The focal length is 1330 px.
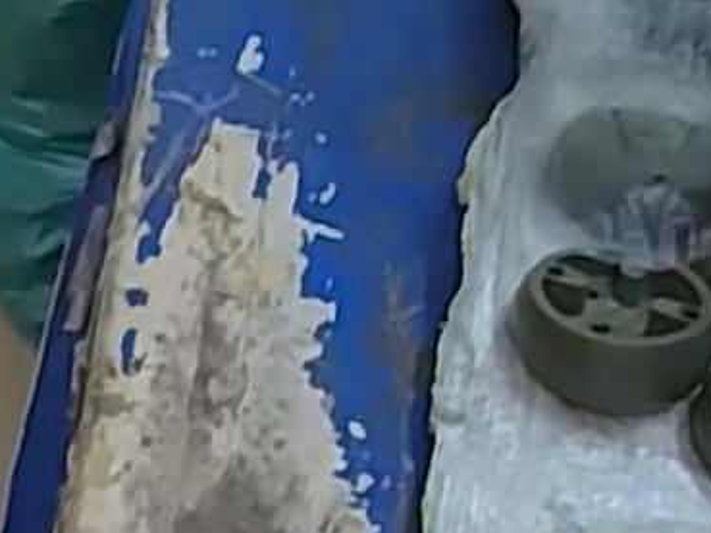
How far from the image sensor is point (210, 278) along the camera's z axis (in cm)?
38.6

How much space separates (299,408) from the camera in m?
0.36

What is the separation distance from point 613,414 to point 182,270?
12.7cm

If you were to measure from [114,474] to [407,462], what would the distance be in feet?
0.25

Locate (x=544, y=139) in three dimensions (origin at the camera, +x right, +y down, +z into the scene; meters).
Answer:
(0.058, -0.039, 0.425)

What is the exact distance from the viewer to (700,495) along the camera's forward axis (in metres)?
0.36

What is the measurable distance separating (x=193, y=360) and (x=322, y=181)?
84 mm

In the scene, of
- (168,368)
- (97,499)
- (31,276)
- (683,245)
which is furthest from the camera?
(31,276)

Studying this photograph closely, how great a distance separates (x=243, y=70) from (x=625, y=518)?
19.7cm

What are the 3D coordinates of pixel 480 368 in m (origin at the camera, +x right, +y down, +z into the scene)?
(0.034, 0.028, 0.372)

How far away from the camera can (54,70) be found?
1.10m

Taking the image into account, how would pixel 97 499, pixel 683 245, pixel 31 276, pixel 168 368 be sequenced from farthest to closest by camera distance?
pixel 31 276 > pixel 683 245 > pixel 168 368 > pixel 97 499

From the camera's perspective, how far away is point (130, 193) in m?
0.40

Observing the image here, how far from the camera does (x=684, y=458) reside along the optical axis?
36.4 centimetres

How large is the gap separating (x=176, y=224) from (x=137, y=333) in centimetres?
4.5

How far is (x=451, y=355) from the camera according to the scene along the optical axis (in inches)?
14.43

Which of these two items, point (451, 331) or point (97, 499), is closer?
point (97, 499)

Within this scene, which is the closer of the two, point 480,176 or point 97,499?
point 97,499

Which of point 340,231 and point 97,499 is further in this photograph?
point 340,231

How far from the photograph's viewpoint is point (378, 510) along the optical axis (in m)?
0.34

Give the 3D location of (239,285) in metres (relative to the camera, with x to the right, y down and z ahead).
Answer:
(-0.033, 0.006, 0.385)

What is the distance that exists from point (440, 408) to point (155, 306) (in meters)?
0.09

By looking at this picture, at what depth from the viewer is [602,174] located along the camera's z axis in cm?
41.6
